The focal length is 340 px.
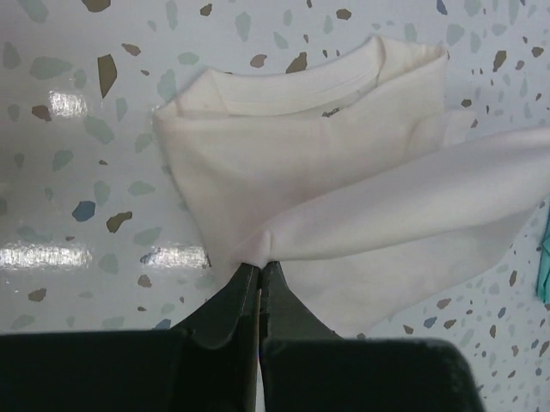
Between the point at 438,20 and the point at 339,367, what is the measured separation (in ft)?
1.170

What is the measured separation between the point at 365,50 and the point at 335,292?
0.673 feet

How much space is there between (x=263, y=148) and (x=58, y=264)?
16.3cm

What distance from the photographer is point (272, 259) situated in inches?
5.45

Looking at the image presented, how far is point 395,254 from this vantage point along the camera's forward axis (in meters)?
0.276

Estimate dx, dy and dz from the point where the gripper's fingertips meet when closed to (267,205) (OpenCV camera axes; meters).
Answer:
(-0.002, -0.027, 0.117)

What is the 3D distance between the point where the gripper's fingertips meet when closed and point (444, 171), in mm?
109

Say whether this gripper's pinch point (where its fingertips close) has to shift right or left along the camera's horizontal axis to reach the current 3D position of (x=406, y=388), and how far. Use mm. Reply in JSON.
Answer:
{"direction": "right", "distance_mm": 20}

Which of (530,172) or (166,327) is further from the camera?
(166,327)

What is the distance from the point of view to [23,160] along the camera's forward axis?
0.205 meters

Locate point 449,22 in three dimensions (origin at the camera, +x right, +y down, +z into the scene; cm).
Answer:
(15.6, -17.2, 30.7)

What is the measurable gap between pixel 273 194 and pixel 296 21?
13.3cm

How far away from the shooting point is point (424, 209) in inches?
6.49

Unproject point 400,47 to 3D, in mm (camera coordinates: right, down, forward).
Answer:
(105, -141, 291)

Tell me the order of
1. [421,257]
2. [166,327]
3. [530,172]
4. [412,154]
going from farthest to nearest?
[412,154], [421,257], [166,327], [530,172]

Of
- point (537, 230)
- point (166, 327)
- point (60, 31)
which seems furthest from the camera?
point (537, 230)

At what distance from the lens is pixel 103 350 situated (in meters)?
0.032

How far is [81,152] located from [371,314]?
0.860ft

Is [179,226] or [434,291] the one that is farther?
[434,291]

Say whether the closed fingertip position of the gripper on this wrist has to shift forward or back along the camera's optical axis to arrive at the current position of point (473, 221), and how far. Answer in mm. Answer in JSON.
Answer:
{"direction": "forward", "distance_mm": 26}

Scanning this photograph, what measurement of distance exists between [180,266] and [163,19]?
0.173 meters

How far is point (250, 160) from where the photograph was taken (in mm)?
254

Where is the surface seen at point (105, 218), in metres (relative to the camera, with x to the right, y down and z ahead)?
(-0.120, 0.007, 0.228)

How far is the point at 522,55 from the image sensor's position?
349 millimetres

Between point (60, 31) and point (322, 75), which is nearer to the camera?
point (60, 31)

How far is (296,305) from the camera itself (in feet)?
0.297

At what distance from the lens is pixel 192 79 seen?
23.3 cm
